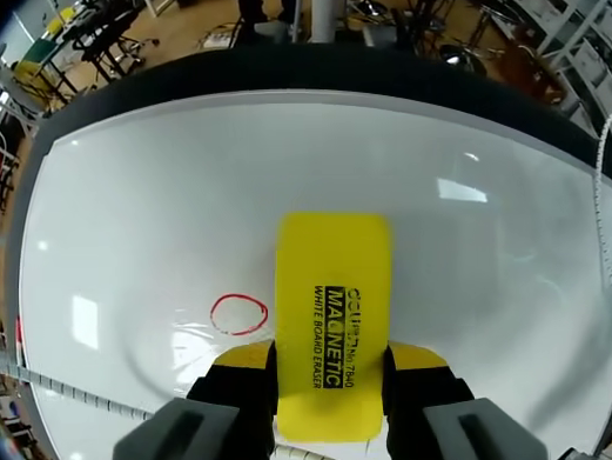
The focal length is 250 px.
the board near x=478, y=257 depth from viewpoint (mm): 132
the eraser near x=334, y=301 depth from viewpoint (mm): 91
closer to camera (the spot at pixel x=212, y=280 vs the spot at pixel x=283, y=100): spot at pixel x=212, y=280
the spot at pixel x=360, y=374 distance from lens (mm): 84
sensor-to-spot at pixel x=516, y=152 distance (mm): 148
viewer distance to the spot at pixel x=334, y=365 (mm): 85
